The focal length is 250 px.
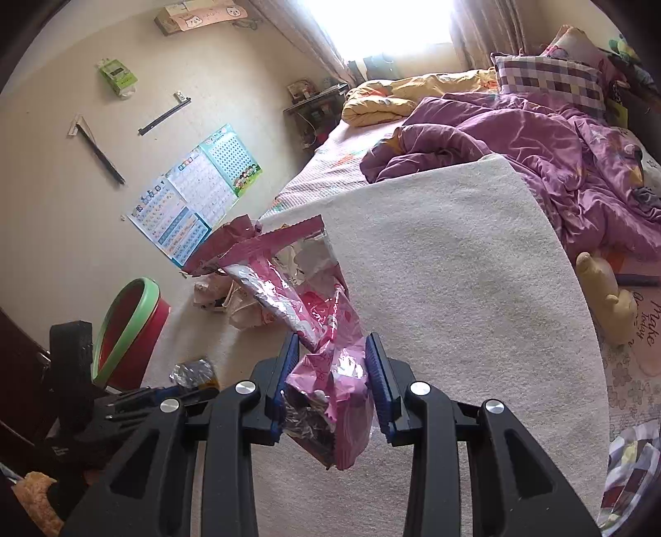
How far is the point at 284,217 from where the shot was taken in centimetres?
38.5

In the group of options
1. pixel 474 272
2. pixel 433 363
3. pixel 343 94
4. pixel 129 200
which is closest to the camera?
pixel 433 363

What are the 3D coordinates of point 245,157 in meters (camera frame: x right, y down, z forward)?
(-0.753, -1.075, 1.985)

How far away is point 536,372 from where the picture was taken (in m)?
0.119

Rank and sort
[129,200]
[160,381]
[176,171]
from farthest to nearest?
[176,171] > [129,200] > [160,381]

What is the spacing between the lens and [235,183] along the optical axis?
1.925 meters

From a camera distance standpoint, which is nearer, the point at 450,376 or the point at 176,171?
the point at 450,376

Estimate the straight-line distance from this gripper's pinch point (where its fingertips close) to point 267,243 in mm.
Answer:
69

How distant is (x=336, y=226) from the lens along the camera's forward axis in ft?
1.019

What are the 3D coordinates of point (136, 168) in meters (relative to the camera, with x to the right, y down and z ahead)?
(-1.279, -0.727, 1.197)

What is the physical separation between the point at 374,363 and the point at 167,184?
1884 mm

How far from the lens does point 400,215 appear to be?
0.894 feet

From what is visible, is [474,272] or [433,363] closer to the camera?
[433,363]

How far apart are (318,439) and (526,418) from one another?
13.1cm

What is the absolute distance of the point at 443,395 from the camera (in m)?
0.070

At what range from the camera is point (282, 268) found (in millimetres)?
137

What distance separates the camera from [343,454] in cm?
8.0

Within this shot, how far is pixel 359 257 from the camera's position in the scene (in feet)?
0.854

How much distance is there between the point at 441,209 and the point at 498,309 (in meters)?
0.132

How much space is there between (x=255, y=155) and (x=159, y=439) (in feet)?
7.991

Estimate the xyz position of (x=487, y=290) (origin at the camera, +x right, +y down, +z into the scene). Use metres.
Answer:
(0.124, 0.009, 0.174)

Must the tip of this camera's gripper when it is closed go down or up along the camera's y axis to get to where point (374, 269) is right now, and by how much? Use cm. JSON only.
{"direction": "up", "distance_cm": 4.5}

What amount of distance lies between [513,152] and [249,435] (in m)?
0.986

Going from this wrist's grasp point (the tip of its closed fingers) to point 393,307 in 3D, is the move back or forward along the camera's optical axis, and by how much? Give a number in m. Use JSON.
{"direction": "forward", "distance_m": 0.077}

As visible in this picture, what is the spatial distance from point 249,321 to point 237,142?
218.3 cm

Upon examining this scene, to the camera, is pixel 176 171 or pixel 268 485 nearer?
pixel 268 485

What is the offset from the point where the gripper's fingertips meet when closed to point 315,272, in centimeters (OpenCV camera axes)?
(-1.0, -4.0, 1.3)
